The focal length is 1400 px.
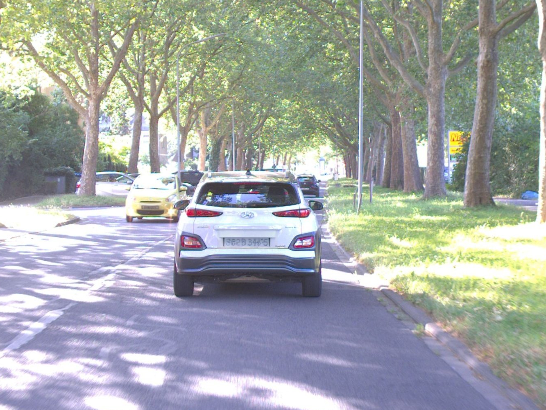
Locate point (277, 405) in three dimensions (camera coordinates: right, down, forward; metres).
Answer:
(0.03, 1.30, 9.19)

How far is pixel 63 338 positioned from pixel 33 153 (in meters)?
54.1

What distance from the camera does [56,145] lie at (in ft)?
251

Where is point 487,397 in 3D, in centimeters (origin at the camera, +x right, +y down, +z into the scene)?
(147, 130, 964)

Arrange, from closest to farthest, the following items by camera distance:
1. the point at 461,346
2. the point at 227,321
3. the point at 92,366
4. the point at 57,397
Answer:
1. the point at 57,397
2. the point at 92,366
3. the point at 461,346
4. the point at 227,321

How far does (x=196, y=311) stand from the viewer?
1549 cm

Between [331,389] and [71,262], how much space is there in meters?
14.3

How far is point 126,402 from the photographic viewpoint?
9.34 m

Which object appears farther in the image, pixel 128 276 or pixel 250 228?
pixel 128 276

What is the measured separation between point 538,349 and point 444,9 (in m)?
45.8

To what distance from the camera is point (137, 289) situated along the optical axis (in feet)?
60.2

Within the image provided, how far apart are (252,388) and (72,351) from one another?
254cm

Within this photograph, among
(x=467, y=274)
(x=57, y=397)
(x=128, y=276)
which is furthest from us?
(x=128, y=276)

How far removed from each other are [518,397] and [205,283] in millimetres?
7487

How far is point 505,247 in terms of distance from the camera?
22.9 meters

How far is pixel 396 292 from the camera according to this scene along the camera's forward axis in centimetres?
1790

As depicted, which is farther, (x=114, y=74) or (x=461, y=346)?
(x=114, y=74)

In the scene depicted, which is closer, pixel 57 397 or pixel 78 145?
pixel 57 397

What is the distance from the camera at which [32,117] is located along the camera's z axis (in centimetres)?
7558

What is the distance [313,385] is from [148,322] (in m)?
4.47

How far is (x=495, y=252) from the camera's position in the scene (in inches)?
862

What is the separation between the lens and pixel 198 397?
9619mm

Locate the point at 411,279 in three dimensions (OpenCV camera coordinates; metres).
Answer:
(1.78, 0.95, 18.08)
